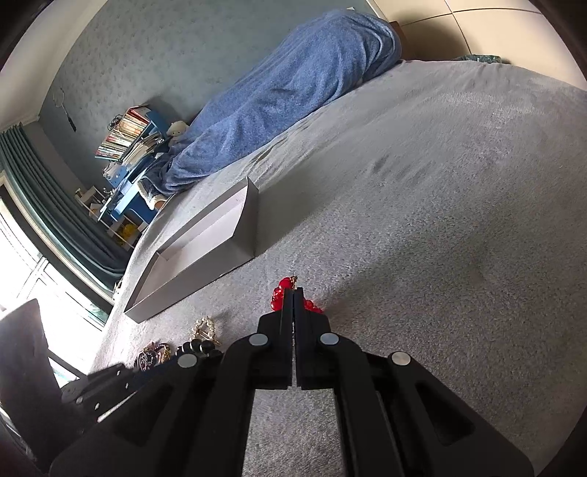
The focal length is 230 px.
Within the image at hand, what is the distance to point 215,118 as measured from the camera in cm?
100.4

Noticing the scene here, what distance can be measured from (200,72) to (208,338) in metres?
1.818

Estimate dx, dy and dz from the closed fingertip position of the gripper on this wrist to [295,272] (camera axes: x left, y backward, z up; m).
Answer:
(-0.003, -0.070, 0.008)

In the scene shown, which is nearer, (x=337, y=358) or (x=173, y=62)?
(x=337, y=358)

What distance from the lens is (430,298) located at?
112 millimetres

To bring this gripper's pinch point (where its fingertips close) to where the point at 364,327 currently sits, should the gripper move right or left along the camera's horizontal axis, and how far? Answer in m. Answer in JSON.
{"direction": "right", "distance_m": 0.044}

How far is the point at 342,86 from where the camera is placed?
0.648m

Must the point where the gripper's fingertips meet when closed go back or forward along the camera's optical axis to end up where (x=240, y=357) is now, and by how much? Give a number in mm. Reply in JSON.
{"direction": "back", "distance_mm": 62}

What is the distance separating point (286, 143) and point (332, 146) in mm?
219

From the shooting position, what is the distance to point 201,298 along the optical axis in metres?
0.262

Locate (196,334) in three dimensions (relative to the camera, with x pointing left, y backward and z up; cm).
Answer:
(10.2, -21.6, -10.2)

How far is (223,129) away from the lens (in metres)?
0.871

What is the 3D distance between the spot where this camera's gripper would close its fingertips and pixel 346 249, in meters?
0.075

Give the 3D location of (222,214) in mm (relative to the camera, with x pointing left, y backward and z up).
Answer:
(132, -420, 49)

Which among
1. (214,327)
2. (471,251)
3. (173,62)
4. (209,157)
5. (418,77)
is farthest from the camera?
(173,62)

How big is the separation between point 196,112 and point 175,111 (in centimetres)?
18.7

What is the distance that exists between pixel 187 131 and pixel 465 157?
1.404 m

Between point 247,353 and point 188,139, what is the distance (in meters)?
1.374

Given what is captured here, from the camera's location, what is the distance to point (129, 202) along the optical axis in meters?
1.402

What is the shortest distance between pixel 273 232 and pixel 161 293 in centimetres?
18.4

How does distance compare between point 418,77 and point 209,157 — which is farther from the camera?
point 209,157

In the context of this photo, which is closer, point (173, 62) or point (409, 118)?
point (409, 118)

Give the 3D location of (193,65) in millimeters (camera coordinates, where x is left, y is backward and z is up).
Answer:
(736, -1202, 1316)

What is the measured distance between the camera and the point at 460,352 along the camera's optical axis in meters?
0.080

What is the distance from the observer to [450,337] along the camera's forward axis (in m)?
0.089

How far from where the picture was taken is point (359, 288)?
0.150 meters

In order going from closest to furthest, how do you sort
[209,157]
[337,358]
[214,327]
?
[337,358] < [214,327] < [209,157]
